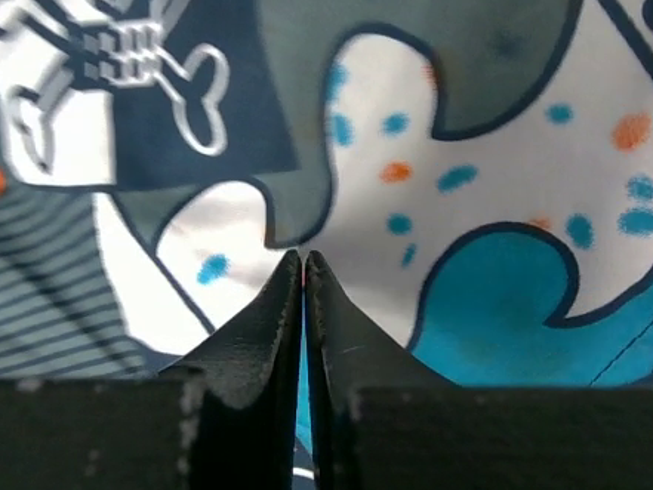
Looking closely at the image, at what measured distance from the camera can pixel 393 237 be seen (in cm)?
14.8

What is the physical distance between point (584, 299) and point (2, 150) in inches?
7.28

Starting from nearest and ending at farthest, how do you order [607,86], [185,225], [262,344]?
[262,344] < [607,86] < [185,225]

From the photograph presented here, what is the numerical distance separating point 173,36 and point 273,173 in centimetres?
5.4

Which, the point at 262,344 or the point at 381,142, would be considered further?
the point at 381,142

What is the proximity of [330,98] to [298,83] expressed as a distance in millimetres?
11

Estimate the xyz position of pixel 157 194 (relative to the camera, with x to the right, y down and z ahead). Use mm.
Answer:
(-51, -15, 171)

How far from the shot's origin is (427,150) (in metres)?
0.138

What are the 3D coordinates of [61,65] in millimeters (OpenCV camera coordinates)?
(-86, -58, 182)

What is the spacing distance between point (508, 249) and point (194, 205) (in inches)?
3.41

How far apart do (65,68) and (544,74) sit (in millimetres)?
145

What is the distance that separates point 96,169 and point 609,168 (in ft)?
0.478

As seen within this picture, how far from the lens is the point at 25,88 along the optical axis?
0.610 ft

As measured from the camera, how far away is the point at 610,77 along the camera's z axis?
0.394 feet

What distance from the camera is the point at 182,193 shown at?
6.55 inches

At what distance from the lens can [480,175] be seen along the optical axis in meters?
0.136

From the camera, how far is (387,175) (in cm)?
14.3

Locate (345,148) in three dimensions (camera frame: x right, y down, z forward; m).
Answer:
(0.005, -0.024, 0.145)

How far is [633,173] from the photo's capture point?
0.407 feet

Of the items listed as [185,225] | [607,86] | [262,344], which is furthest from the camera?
[185,225]

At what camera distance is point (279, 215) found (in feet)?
0.513

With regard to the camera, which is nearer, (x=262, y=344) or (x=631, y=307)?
(x=262, y=344)

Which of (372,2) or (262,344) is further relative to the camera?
(372,2)
